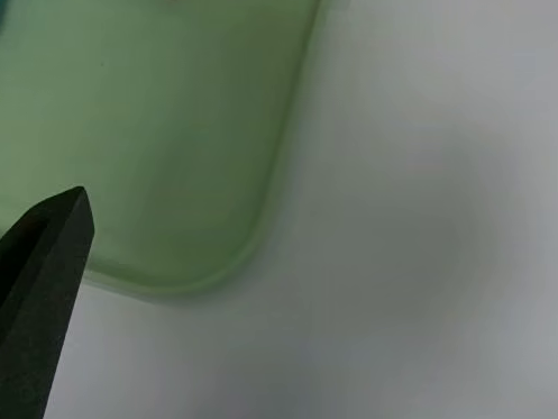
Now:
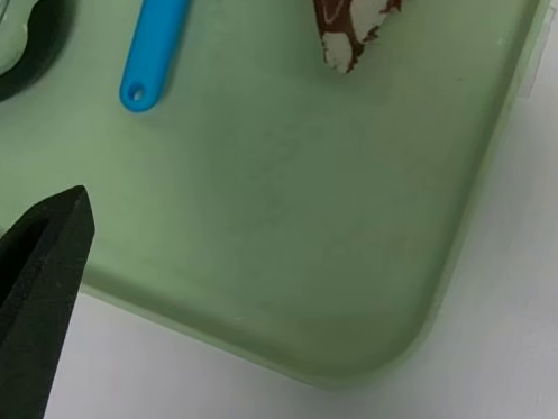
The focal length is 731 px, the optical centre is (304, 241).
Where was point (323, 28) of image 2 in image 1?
out of view
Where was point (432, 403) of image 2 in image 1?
[274, 306]
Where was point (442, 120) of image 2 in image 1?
[265, 35]
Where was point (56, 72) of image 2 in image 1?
out of view
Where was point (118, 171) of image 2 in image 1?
out of view
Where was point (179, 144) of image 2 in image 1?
[13, 79]
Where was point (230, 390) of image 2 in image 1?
[75, 316]
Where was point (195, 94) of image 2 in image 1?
[28, 30]
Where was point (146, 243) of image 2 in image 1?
out of view
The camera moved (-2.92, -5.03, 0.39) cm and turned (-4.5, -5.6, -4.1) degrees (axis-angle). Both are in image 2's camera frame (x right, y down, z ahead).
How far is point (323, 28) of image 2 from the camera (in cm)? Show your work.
In image 1: out of view, so can't triangulate
Depth by eye ≈ 20.9 cm
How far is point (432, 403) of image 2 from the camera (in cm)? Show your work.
In image 1: (274, 306)
Lens distortion: small
Without the rotation = (274, 306) rotated by (4.5, 5.6, 4.1) degrees = (343, 249)
Parallax in y = 249 - 403 = -154 px
Pixels from centre = 249 - 241 = 8 px
Depth = (focal length × move down - pixels from centre × move ahead) / parallax = (731 × (-5.03) - 8 × 0.39) / (-154) = (-3676.93 - 3.12) / (-154) = -3680.05 / (-154) = 23.9 cm
